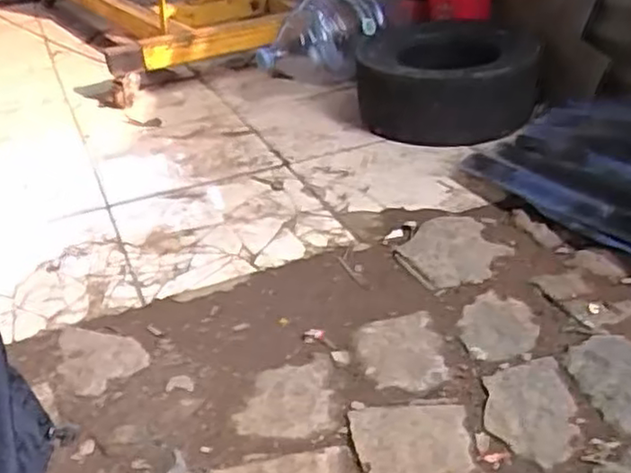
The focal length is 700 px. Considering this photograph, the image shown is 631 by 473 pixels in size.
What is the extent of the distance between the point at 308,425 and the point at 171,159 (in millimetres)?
1074

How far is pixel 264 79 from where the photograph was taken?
7.091 feet

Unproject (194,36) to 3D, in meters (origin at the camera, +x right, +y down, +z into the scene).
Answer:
(-0.353, -0.585, 2.089)

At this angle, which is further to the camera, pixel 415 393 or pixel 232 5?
pixel 232 5

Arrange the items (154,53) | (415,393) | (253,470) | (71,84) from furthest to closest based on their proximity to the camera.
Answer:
(71,84), (154,53), (415,393), (253,470)

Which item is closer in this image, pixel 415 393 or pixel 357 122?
pixel 415 393

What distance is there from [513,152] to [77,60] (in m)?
1.629

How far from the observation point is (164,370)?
1.005 metres

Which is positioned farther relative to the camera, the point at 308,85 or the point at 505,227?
the point at 308,85

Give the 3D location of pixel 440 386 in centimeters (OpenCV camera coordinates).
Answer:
(17.1, 20.4, 93.5)

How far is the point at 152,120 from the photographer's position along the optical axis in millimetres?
1928

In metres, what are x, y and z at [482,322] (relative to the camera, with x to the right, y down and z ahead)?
(0.253, 0.130, 1.040)

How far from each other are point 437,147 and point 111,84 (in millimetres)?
1017

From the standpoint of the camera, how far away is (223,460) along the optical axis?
0.859 metres

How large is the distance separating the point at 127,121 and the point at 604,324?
144.7 cm

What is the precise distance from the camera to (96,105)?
209.8cm

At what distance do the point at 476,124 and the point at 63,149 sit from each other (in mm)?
1015

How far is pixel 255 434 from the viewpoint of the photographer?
2.895ft

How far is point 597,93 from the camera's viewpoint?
1494 mm

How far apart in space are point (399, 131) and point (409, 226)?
0.407 meters

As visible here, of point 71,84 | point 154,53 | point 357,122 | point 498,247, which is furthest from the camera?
point 71,84

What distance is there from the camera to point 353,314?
1.101 meters

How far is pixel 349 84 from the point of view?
2042 millimetres
